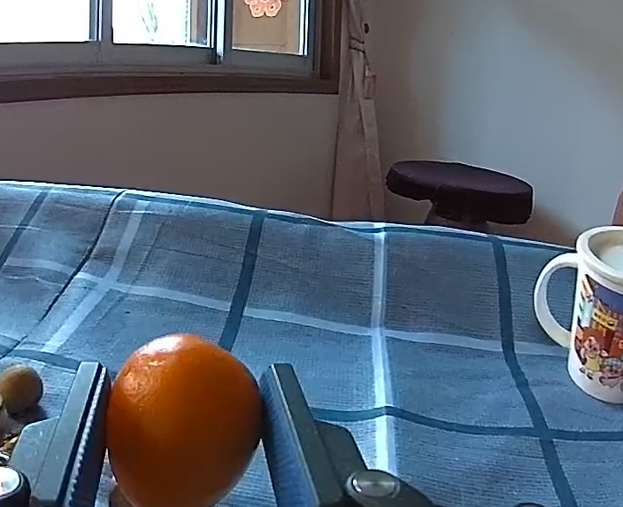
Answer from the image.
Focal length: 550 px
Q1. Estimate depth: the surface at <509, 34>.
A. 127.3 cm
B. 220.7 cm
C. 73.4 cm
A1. B.

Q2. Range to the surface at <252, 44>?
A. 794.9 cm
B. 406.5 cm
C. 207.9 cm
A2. C.

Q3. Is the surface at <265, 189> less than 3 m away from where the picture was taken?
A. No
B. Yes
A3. B.

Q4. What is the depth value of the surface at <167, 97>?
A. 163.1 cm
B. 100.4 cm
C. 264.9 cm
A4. A.

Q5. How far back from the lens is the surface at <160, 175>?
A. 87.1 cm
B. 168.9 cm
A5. B.

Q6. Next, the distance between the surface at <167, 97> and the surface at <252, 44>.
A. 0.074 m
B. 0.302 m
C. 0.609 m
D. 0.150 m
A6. C.

